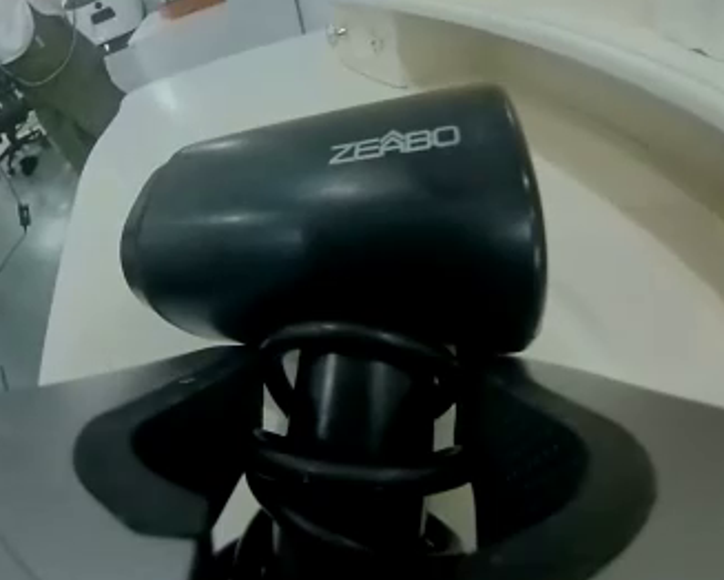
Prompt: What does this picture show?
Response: A black hair dryer with its cord wrapped around the handle sits between two dark gripper fingers above a pale tabletop.

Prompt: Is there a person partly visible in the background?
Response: Yes, part of a person can be seen at the top left.

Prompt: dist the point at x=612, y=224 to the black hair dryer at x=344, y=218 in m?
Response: 0.151 m

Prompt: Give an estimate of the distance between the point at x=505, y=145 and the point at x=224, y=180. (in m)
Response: 0.081 m

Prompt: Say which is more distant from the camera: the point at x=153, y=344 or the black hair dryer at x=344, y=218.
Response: the point at x=153, y=344

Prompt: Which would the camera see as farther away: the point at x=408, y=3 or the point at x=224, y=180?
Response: the point at x=408, y=3

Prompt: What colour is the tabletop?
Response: Off-white

